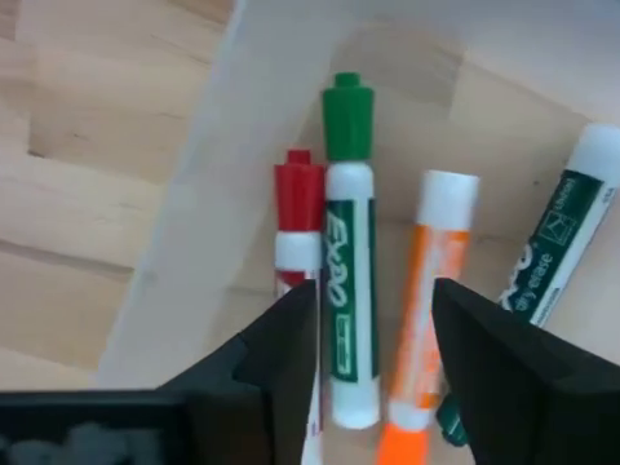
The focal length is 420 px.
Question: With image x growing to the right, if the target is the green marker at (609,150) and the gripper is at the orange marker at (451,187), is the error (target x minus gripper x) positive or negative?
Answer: Positive.

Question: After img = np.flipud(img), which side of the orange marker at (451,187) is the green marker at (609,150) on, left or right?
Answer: Right.

